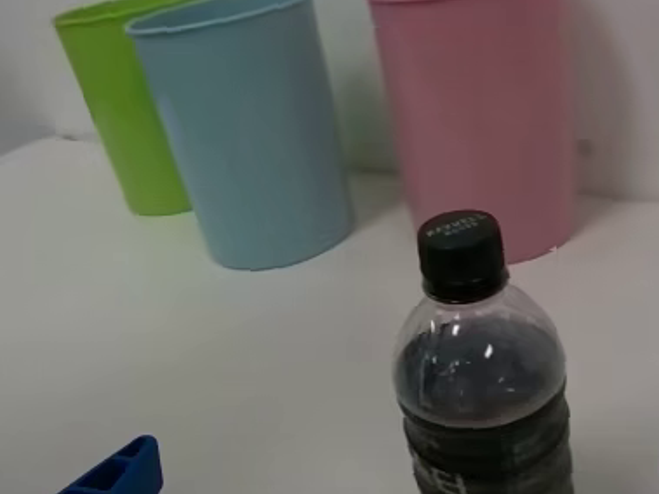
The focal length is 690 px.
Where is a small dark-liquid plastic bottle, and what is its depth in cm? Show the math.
Location: (484, 421)
Endpoints: (402, 420), (568, 406)
Apparent span = √((568 − 402)² + (420 − 406)²) = 167 px
Real span ≈ 6.5 cm
Depth = focal length × real span ÷ apparent span = 690 × 6.5 ÷ 167 = 26.9 cm
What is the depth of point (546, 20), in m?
0.486
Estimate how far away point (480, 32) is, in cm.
47.3
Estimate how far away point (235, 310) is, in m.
0.570
